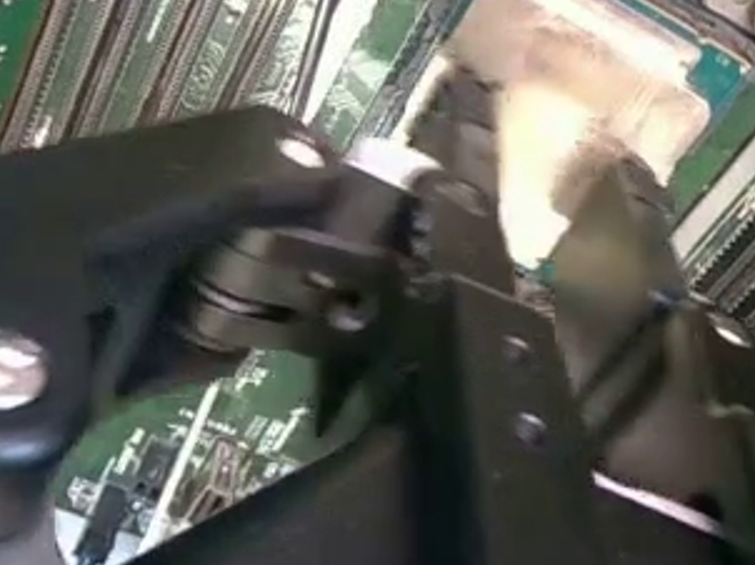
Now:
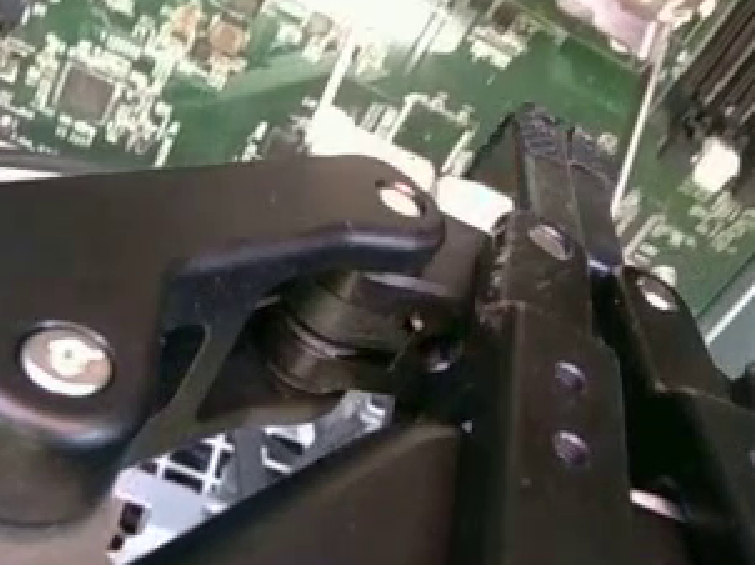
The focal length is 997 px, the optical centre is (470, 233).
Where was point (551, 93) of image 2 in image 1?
hidden
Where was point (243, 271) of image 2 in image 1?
on the gripper
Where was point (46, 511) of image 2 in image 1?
on the gripper
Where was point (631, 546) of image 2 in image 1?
on the gripper
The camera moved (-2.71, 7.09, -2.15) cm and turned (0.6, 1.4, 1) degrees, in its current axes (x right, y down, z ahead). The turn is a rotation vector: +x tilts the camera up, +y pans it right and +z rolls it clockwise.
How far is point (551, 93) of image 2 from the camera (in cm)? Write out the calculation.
In image 1: hidden, so can't triangulate
Depth by eye ≈ 22.8 cm
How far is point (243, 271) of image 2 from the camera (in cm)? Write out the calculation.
In image 1: it moves with the camera, so can't triangulate
Depth by eye ≈ 9.3 cm
